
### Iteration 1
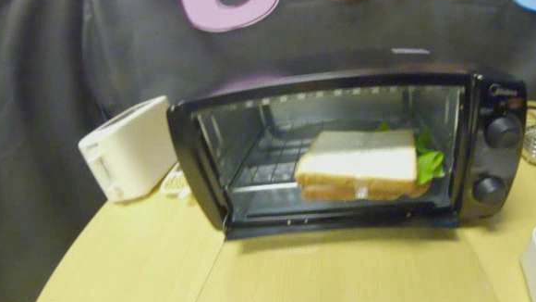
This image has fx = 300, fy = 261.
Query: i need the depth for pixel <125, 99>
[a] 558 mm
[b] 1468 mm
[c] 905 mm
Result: c
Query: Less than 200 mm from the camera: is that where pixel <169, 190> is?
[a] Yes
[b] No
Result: b

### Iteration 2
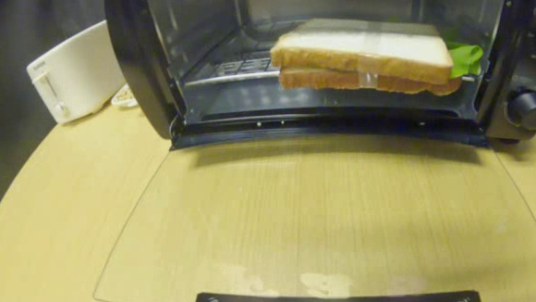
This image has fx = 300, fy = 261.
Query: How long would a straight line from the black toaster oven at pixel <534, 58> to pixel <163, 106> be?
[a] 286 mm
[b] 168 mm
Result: a
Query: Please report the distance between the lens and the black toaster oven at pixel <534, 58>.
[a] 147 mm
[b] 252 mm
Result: a
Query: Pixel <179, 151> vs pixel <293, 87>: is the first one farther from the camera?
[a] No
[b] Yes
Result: b
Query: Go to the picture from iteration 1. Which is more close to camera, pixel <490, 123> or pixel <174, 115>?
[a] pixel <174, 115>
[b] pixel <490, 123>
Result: b
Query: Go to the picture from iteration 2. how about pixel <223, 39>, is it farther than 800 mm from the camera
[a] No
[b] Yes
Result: a

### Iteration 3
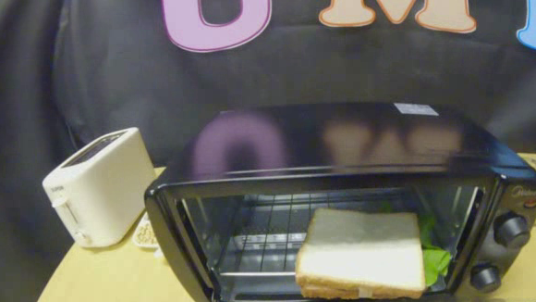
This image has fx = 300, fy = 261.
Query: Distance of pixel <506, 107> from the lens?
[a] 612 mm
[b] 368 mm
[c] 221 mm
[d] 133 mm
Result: a
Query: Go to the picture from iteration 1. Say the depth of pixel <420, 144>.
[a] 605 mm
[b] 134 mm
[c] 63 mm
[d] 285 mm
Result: d
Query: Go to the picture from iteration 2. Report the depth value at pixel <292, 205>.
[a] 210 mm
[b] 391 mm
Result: a
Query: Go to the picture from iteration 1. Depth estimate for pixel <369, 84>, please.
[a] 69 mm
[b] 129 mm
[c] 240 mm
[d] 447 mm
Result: c
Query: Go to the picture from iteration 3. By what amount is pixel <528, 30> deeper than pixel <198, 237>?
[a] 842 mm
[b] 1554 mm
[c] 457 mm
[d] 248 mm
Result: d
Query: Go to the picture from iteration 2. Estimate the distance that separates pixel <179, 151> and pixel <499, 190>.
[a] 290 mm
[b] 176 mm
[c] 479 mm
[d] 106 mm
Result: a
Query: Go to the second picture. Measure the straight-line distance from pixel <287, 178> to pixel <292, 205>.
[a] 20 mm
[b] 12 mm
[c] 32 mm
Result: c
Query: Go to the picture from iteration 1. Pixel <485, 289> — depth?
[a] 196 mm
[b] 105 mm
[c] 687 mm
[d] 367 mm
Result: a
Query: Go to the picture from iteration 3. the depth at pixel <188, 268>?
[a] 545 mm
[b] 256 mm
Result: b
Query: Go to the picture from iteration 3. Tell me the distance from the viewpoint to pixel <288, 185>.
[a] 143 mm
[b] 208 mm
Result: b
